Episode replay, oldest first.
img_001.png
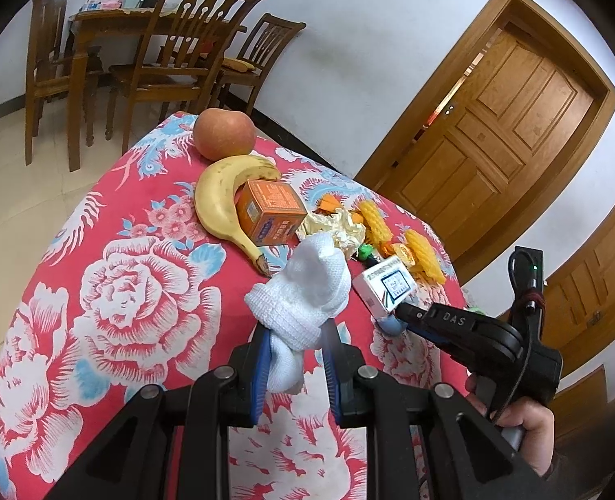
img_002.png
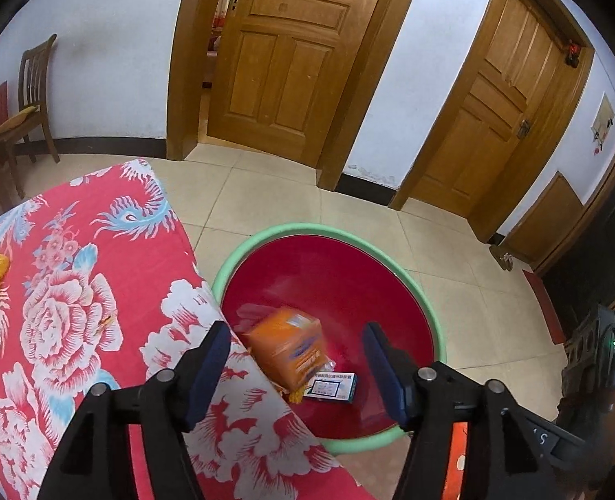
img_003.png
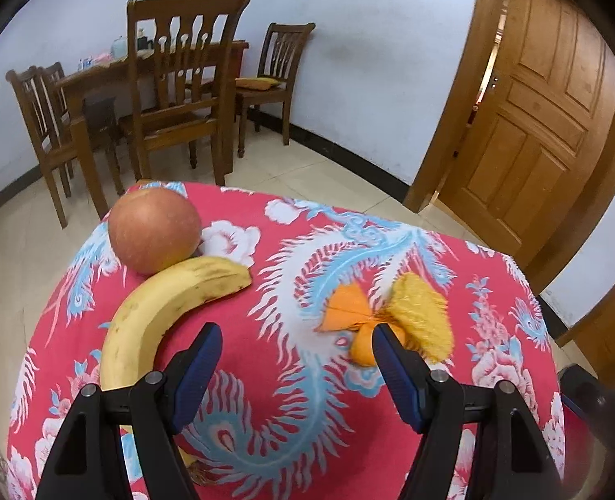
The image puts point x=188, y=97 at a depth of 78 cm.
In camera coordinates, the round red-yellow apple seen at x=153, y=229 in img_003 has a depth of 14 cm.
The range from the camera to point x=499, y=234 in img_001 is 118 cm.
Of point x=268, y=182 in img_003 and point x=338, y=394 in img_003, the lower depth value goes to point x=338, y=394 in img_003.
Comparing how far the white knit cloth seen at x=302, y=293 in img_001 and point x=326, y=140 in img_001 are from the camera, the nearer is the white knit cloth seen at x=302, y=293 in img_001.
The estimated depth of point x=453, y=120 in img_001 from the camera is 133 cm.
